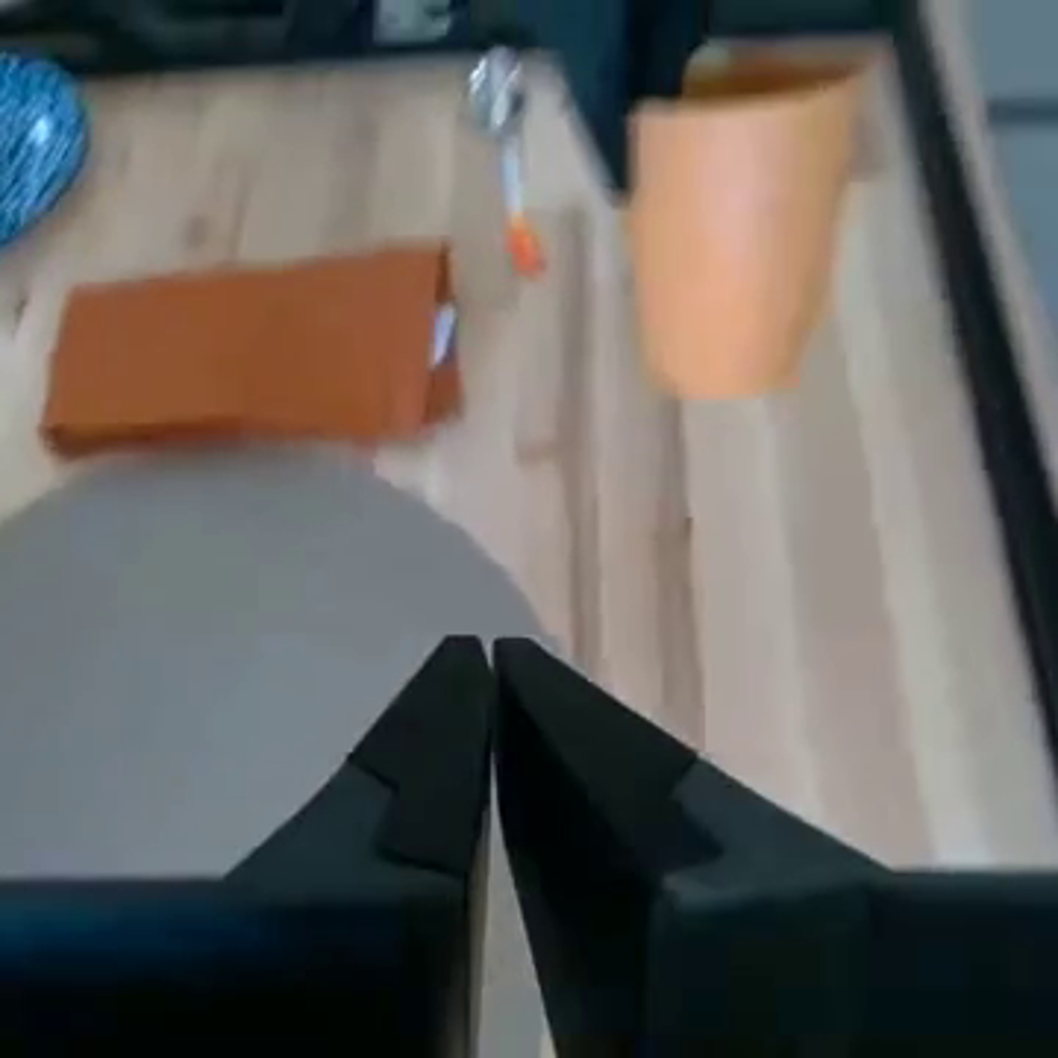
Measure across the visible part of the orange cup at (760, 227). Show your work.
Real span ≈ 6.8 cm
Endpoints: (629, 219), (837, 233)
Span in the image = √((837 - 629)² + (233 - 219)²) = 208 px
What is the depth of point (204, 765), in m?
0.444
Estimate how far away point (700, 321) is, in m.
0.331
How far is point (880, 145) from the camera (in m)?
0.567
